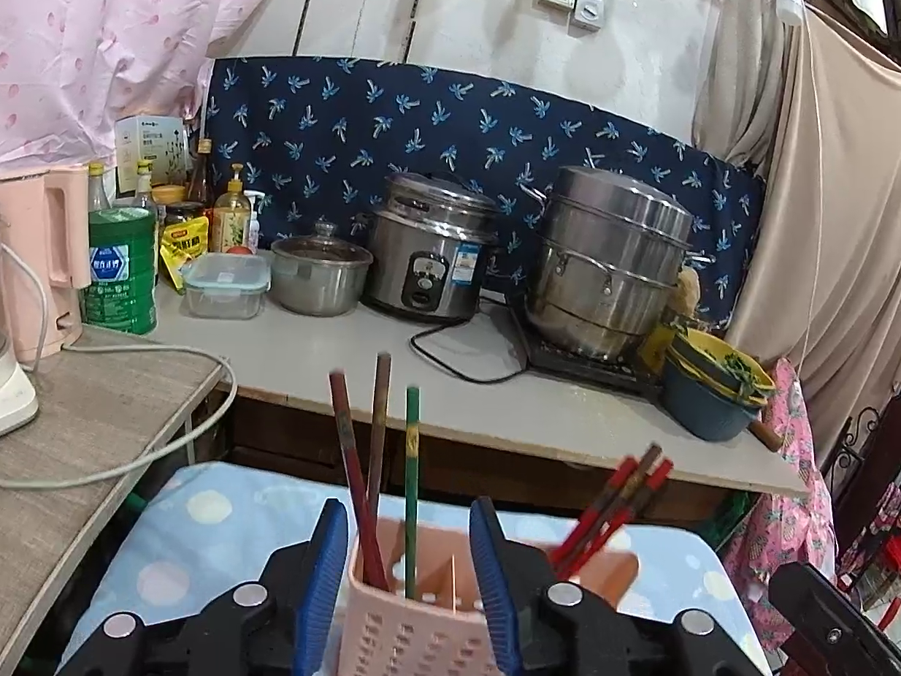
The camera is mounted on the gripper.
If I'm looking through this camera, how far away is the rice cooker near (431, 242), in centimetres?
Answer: I'd estimate 75.6 centimetres.
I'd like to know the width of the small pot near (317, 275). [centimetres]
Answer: Looks like 16.8 centimetres.
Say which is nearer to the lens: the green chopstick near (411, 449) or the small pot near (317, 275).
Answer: The green chopstick is nearer the lens.
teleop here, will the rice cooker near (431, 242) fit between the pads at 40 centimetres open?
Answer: yes
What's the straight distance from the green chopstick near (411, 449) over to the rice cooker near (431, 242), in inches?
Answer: Approximately 23.3 inches.
